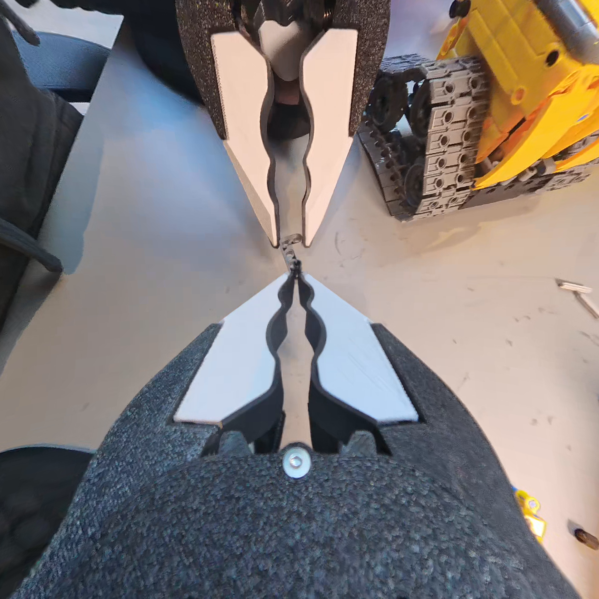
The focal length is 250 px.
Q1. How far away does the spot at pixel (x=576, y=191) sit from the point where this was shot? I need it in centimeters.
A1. 22.9 cm

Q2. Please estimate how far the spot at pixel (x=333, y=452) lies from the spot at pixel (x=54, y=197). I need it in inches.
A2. 10.4 in

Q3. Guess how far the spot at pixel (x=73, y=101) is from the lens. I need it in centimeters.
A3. 30.1 cm

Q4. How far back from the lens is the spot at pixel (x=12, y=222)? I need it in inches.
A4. 5.9 in

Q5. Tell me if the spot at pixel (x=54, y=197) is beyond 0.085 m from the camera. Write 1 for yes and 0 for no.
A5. 1

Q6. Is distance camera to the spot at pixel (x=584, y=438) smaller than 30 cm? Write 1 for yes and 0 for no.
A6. 1

